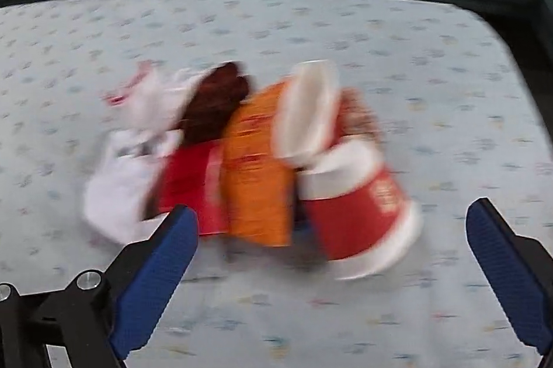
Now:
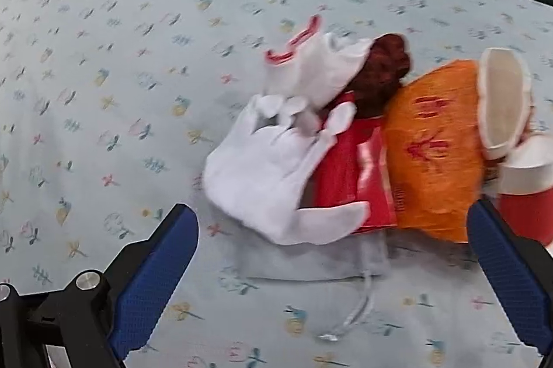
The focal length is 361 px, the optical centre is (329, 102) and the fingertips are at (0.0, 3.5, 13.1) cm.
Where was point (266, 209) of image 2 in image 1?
[119, 223]
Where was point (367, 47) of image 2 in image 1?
[197, 79]
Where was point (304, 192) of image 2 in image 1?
[142, 207]
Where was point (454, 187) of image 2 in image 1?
[264, 196]
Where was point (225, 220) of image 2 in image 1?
[97, 235]
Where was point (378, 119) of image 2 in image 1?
[216, 141]
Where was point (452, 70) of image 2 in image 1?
[277, 88]
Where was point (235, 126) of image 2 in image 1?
[101, 159]
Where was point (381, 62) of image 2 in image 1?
[209, 90]
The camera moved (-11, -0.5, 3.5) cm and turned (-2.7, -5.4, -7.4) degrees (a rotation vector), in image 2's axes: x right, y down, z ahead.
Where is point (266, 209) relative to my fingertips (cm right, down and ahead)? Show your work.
In image 1: (119, 223)
Lens distortion: too large to triangulate
Depth ≈ 21.7 cm
Right of the camera ≈ -3.9 cm
Down from the camera ≈ 6.7 cm
Offset = (right, down, depth) − fingertips = (-3.9, 6.7, 21.7) − (0.0, 3.5, 13.1) = (-3.9, 3.2, 8.6) cm
Between the fingers? no
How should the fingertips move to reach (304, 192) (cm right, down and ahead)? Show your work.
In image 1: (142, 207)
Lens distortion: too large to triangulate
Depth ≈ 22.6 cm
Right of the camera ≈ -1.6 cm
Down from the camera ≈ 5.8 cm
Offset = (right, down, depth) − fingertips = (-1.6, 5.8, 22.6) − (0.0, 3.5, 13.1) = (-1.6, 2.3, 9.5) cm
Between the fingers? no
